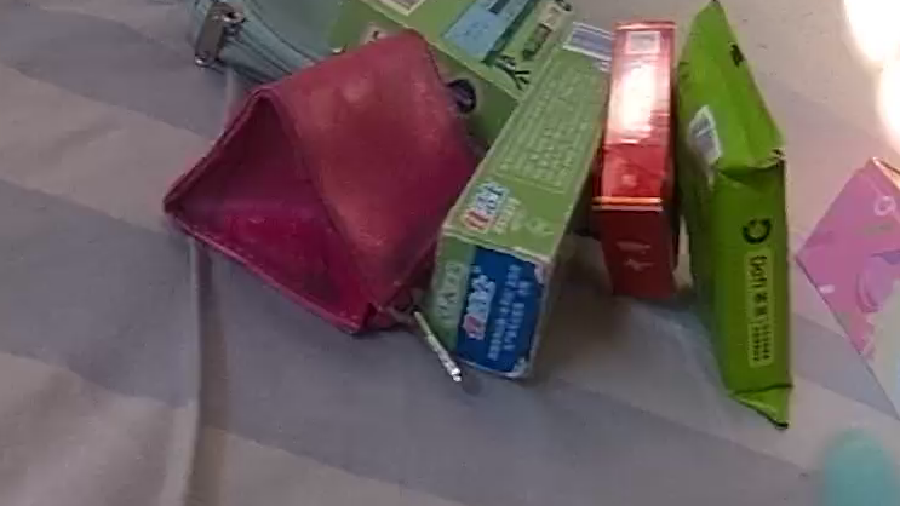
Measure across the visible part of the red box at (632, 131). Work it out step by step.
Physical size: about 10.2 cm
Endpoints: (631, 22), (635, 298)
Apparent size = sqrt((635 - 631)^2 + (298 - 22)^2) = 276 px
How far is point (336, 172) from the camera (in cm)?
22.5
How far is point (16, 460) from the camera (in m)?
0.160
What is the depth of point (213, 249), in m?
0.238
